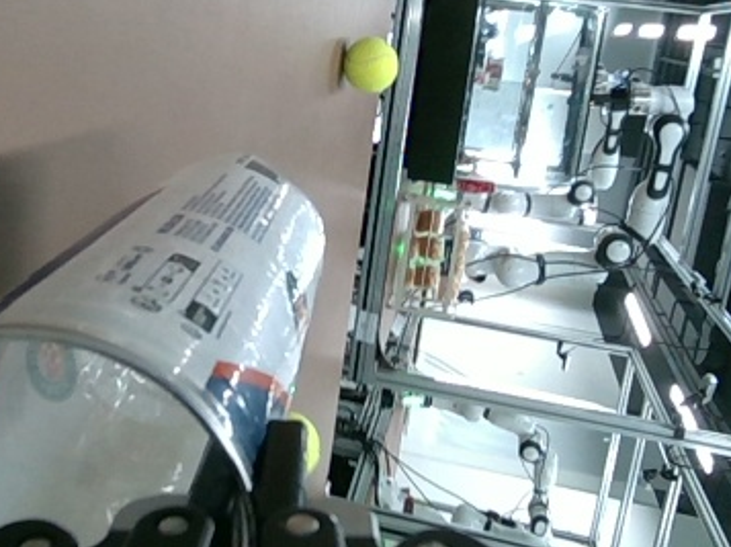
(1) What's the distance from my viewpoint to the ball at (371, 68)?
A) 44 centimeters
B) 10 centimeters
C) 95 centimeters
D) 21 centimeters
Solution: C)
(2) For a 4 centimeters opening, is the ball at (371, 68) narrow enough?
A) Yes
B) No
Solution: B)
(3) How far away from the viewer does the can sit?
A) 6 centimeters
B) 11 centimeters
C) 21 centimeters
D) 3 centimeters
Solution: C)
